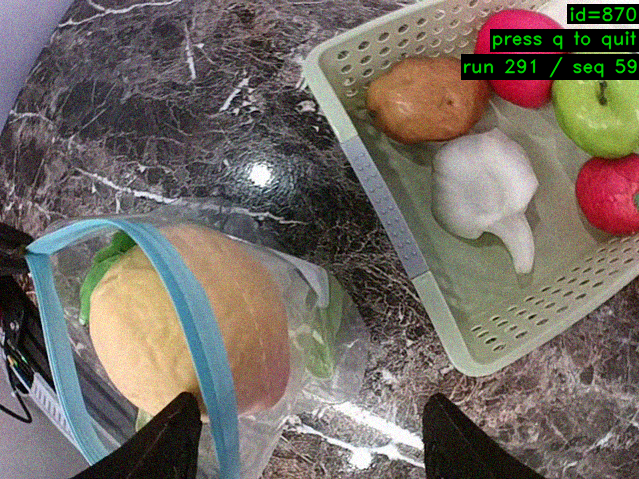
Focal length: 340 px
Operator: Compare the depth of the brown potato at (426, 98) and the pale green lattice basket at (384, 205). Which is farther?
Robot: I think the brown potato.
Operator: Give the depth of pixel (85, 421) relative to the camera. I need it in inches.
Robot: Roughly 5.2 inches.
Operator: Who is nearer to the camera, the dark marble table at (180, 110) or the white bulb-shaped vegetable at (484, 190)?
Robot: I'd say the white bulb-shaped vegetable.
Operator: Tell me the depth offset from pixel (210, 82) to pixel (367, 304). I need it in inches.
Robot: Approximately -1.8 inches.
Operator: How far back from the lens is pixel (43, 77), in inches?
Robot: Maybe 14.4 inches.
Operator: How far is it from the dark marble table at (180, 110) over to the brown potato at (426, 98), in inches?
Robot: Around 8.9 inches.
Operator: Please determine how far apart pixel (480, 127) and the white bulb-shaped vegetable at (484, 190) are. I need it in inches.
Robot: Looks like 2.6 inches.
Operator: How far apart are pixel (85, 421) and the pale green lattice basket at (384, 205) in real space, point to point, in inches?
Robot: They're about 7.5 inches apart.
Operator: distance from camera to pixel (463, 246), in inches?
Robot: Looks like 9.2 inches.
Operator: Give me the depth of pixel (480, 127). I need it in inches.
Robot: 9.3 inches from the camera.
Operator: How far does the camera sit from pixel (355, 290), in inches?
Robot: 9.9 inches or so.
